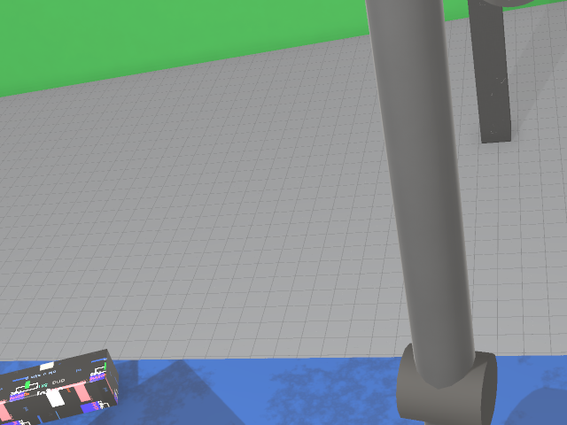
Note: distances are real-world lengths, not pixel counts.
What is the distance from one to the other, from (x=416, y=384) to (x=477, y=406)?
4.7 centimetres

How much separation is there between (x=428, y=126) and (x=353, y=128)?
7.447ft

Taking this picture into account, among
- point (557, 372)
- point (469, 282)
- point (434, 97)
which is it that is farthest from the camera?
point (469, 282)

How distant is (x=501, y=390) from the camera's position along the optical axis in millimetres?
841

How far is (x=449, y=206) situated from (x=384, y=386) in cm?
32.9

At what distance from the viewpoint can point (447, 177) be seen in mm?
583

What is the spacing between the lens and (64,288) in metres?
2.460

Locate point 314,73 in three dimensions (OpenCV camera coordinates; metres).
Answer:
(0.107, -0.483, 3.170)

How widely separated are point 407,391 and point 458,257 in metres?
0.125

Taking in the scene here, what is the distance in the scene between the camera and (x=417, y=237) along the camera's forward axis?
0.604m

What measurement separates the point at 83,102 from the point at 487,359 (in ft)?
9.479

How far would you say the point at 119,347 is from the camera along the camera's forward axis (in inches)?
87.27

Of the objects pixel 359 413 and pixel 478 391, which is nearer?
pixel 478 391

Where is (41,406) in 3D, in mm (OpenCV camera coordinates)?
(-244, 196, 917)

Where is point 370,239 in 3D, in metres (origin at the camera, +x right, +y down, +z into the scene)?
(0.226, 0.070, 2.353)

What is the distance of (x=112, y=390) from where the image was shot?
3.034 feet

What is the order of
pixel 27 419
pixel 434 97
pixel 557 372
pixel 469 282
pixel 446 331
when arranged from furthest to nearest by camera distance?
pixel 469 282, pixel 27 419, pixel 557 372, pixel 446 331, pixel 434 97

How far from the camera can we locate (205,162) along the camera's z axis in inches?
111.80

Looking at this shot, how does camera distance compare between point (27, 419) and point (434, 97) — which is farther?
point (27, 419)

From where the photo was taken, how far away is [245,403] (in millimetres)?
895

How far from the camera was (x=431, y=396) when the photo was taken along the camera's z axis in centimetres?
67.5

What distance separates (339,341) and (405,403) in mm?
1397
